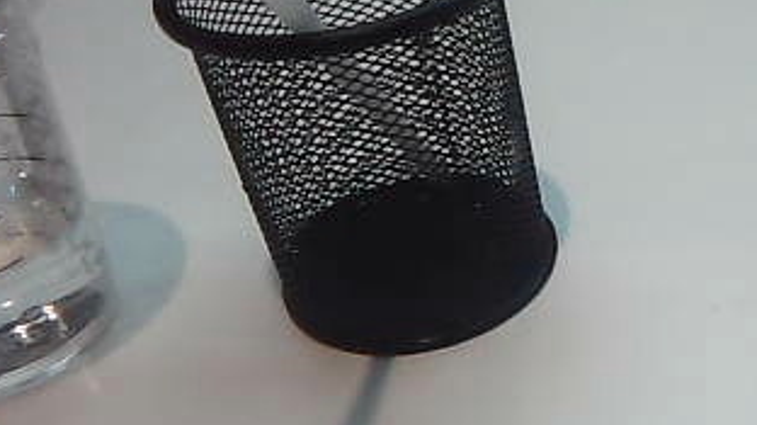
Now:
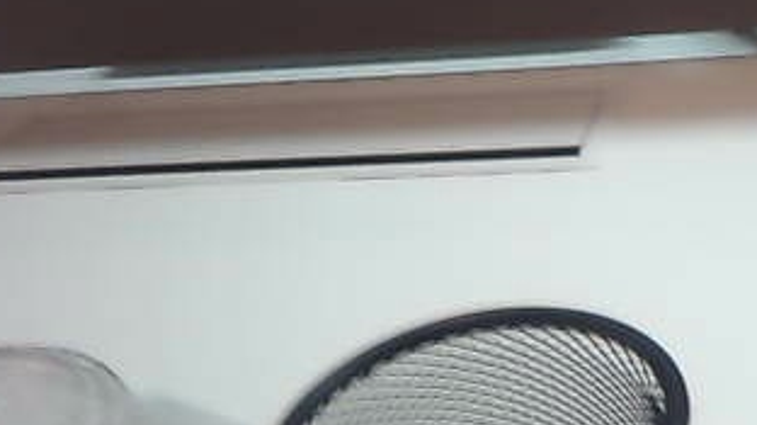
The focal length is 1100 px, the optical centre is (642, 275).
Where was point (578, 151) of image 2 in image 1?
out of view
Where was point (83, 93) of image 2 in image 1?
out of view
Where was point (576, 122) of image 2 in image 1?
out of view
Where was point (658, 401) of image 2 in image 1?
out of view
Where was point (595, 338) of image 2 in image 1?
out of view
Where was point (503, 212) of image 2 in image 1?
out of view
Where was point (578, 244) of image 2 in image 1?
out of view
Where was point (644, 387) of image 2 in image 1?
out of view
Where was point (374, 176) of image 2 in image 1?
out of view
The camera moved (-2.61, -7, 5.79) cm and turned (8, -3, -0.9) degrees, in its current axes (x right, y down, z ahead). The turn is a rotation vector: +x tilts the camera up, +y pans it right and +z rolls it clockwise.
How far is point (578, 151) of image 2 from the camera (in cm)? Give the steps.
Match in image 1: out of view, so can't triangulate
Depth by eye ≈ 60.0 cm
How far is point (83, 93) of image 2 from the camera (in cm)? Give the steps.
Match in image 1: out of view, so can't triangulate
Depth by eye ≈ 76.6 cm
